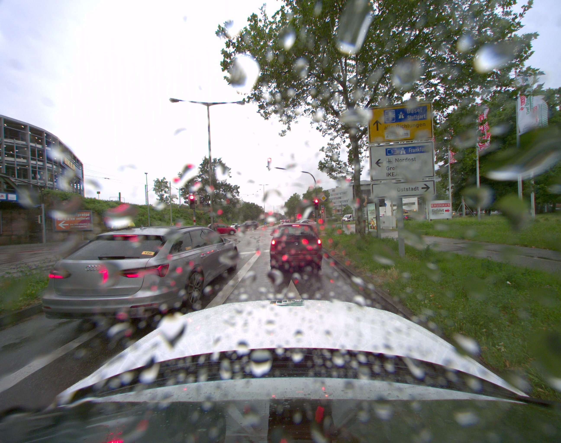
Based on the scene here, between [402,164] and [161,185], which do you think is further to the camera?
[161,185]

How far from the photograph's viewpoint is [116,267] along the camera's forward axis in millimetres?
2867

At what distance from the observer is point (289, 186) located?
1697cm

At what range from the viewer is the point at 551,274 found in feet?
13.6

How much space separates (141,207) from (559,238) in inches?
2194

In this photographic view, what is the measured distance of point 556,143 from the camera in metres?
8.15

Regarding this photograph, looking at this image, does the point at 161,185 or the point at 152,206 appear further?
the point at 152,206

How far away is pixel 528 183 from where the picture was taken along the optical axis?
8.65m

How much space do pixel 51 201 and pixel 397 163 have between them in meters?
41.5

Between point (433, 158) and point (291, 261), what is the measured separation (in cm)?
542

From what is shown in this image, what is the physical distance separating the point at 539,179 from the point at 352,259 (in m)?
8.23

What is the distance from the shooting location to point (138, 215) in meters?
39.4

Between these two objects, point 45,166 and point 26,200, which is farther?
point 45,166

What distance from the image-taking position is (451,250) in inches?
301

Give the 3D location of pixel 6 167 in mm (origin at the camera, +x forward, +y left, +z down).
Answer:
(53316, 70523, -13113)

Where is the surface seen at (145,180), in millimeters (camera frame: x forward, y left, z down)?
(35125, 23240, -6603)

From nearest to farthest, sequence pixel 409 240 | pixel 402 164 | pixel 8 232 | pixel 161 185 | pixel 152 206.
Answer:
pixel 402 164 < pixel 409 240 < pixel 8 232 < pixel 161 185 < pixel 152 206

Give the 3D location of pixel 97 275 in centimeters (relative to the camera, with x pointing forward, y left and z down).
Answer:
(279, 248, 72)

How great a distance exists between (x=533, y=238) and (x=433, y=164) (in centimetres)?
719

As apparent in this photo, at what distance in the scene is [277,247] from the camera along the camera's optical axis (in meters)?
6.27

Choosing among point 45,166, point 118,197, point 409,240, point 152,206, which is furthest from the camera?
point 45,166

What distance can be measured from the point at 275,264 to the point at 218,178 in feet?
210

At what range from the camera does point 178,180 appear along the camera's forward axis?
61274mm
